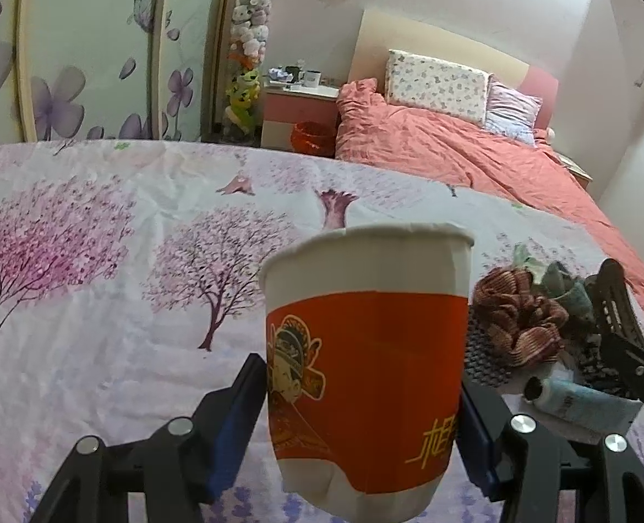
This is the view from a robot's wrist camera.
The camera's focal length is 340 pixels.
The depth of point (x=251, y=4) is 5 feet.
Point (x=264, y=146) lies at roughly 6 feet from the camera.
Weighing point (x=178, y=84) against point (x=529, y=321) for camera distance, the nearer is point (x=529, y=321).
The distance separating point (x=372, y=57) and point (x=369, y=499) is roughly 7 feet.
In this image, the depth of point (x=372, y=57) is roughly 6 feet.
